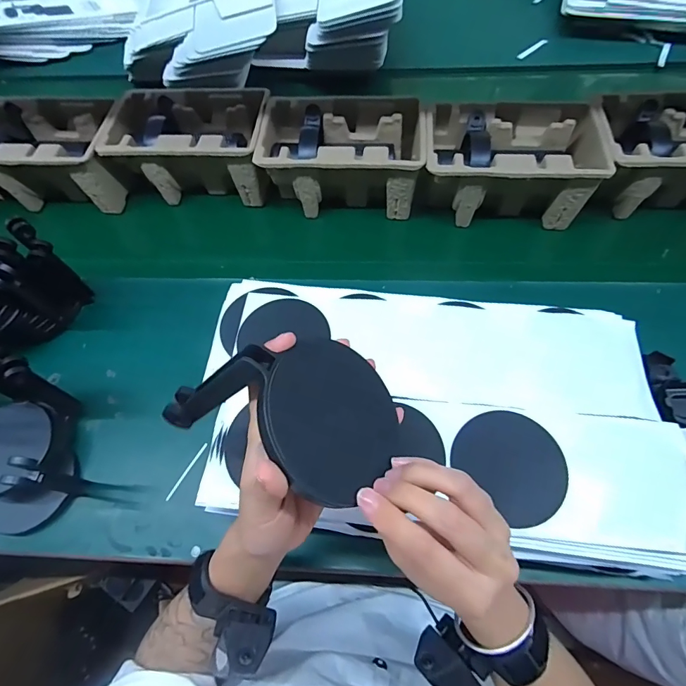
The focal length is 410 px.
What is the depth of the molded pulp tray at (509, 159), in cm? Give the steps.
Edge pixels: (425, 166), (615, 166)
Physical size ≈ 26.8 cm
Size in the image = 615 − 425 = 190 px
Distance = focal length × physical size / size in the image = 410 × 26.8 / 190 = 57.8 cm
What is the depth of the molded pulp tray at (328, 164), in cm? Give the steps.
Edge pixels: (252, 158), (426, 158)
Physical size ≈ 25.4 cm
Size in the image = 426 − 252 = 174 px
Distance = focal length × physical size / size in the image = 410 × 25.4 / 174 = 59.9 cm
